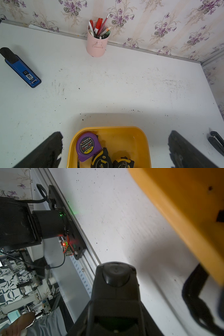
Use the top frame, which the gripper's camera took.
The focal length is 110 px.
Which way, and how far, should the hand shift sideways to be centered on the blue stapler at pixel (20, 68)? A rough figure will do. -> Something like 319 millimetres to the left.
Give the along-axis distance from the fingertip plane to the blue stapler at pixel (20, 68). A rough figure will do. -> Approx. 277 millimetres.
